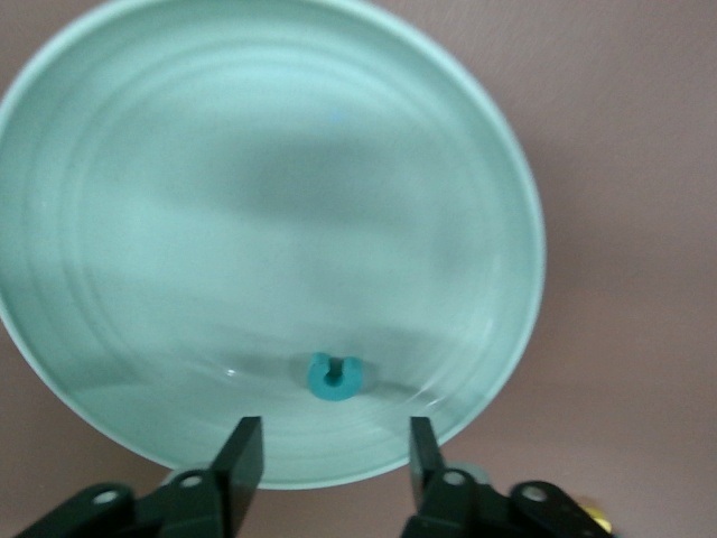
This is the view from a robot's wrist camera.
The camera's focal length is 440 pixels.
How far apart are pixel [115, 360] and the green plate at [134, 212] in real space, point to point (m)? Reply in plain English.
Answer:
Around 0.067 m, point to point.
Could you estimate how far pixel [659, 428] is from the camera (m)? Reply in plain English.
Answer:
Somewhere near 0.226 m.
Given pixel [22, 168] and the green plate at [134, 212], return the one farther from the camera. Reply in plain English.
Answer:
The green plate at [134, 212] is further away.
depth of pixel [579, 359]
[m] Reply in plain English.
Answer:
About 0.205 m.
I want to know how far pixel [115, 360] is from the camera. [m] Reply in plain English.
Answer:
The camera is 0.186 m from pixel [115, 360].
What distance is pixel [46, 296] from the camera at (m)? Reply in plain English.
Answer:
0.166 m, roughly.
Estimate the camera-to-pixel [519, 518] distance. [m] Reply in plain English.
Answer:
I'd estimate 0.101 m.
